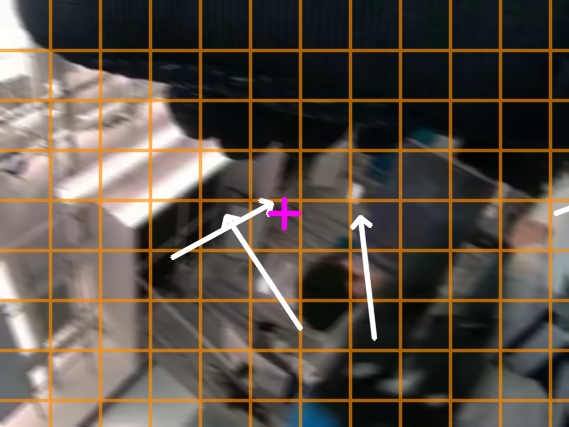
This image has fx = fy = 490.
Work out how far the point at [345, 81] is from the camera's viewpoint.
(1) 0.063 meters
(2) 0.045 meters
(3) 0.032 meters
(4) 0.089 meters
1
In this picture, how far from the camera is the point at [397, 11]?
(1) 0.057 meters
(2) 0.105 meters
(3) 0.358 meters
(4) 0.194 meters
1
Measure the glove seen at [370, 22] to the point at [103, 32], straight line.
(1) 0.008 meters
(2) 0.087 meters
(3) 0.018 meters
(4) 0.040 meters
4
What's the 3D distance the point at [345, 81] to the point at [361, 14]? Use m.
0.008 meters
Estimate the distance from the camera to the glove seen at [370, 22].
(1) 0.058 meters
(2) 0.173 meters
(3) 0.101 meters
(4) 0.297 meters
1
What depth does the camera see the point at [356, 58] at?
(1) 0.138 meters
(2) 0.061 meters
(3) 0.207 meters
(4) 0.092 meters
2
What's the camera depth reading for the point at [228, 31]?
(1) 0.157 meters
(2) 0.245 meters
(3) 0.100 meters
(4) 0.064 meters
4
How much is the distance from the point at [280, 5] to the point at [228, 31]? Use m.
0.008 meters
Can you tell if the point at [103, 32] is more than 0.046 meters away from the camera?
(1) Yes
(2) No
1
